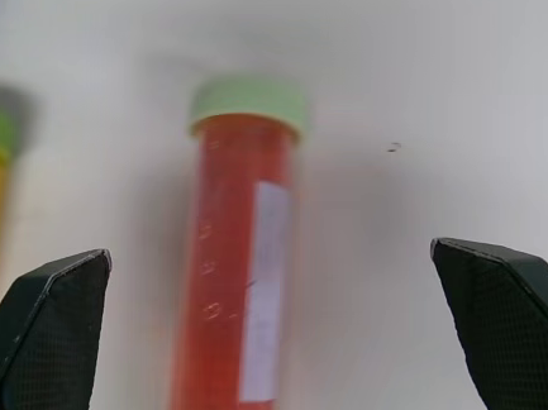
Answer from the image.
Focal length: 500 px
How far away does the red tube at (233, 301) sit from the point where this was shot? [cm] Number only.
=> 13.0
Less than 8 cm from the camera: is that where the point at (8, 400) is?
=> yes
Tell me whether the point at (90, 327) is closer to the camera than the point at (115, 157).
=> yes
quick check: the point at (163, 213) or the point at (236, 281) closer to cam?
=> point at (236, 281)
